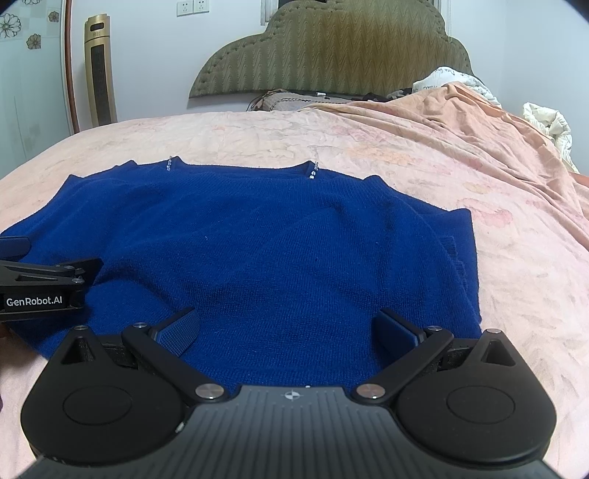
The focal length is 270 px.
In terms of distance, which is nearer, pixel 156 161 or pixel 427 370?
pixel 427 370

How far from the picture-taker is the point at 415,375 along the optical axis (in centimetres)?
6.3

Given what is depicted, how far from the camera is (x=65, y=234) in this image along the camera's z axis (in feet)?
0.604

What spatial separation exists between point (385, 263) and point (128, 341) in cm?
15.0

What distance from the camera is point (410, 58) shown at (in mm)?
1259

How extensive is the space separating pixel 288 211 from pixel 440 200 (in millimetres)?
176

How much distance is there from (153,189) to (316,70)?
139.1cm

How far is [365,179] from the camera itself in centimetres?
28.4

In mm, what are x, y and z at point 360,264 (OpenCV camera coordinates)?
(44, 11, 172)

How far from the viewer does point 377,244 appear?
0.610ft

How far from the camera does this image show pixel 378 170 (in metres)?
0.329

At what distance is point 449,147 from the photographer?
1.332 ft

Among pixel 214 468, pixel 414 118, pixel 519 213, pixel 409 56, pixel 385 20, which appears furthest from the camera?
pixel 409 56

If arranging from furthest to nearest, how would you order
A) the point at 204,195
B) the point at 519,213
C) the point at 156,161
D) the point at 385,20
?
the point at 385,20, the point at 156,161, the point at 519,213, the point at 204,195

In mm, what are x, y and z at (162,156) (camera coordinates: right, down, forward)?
(-196, -138, 366)

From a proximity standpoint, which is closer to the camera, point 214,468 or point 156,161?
point 214,468

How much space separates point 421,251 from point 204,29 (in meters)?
1.523

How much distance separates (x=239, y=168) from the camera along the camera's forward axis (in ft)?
1.037

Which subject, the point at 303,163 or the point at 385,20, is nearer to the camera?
the point at 303,163

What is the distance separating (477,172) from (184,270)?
43.4 cm

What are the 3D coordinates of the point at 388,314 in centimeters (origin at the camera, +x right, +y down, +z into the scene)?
(4.8, 3.4, 12.8)

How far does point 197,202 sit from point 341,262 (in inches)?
5.00

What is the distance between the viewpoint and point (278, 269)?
0.530 ft
